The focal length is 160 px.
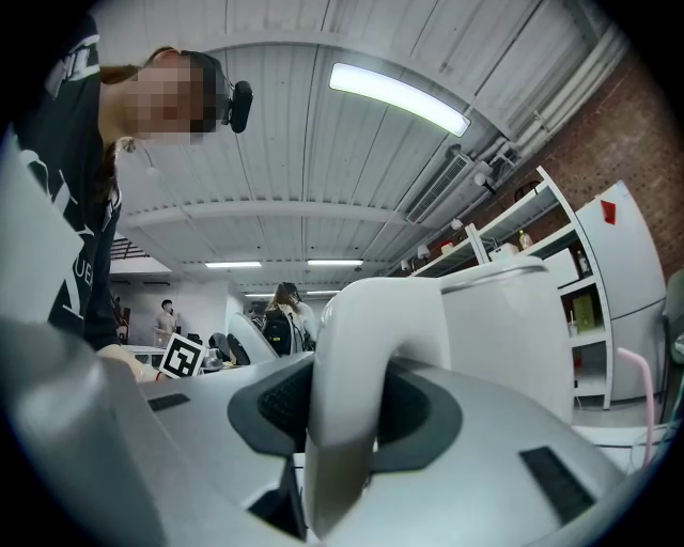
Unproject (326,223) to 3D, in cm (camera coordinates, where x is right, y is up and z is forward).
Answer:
(-33.8, 90.2, 279.6)

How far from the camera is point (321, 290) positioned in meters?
4.902

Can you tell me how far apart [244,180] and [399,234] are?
9.695ft

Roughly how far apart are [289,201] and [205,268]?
3.427 metres

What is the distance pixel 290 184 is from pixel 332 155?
684 millimetres

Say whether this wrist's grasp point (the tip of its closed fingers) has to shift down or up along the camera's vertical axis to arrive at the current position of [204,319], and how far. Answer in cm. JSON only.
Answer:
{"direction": "down", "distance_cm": 131.8}

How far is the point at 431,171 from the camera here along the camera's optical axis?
1800 millimetres

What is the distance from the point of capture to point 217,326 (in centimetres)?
388.5

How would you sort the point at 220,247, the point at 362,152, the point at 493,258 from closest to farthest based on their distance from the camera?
the point at 493,258 < the point at 362,152 < the point at 220,247

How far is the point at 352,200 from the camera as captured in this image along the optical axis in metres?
2.314

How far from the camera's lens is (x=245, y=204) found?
198.1 cm

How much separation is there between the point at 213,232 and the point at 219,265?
0.729 meters

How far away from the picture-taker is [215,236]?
2.587 m

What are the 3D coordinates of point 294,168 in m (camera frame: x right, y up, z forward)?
(-0.612, 1.276, 1.686)

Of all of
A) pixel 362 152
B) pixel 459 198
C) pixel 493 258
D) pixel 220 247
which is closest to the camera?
pixel 493 258

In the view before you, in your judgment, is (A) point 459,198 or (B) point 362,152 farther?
(A) point 459,198

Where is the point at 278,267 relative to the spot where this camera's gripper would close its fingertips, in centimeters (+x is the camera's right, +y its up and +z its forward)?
(-177.7, 22.7, 399.6)

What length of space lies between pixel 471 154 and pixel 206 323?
271.42 inches

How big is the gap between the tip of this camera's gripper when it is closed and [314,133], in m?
1.940

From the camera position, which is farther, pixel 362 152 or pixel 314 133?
pixel 362 152

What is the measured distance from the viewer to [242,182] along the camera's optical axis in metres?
1.710

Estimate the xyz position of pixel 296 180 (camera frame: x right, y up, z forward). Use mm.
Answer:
(-628, 1214, 1855)

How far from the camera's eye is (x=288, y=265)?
403.7 centimetres

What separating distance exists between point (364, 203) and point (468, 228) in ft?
4.960

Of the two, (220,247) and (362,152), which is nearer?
(362,152)

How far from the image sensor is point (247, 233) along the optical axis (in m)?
2.703

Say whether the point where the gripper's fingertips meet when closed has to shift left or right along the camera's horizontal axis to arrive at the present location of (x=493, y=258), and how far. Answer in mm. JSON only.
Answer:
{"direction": "right", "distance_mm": 1516}
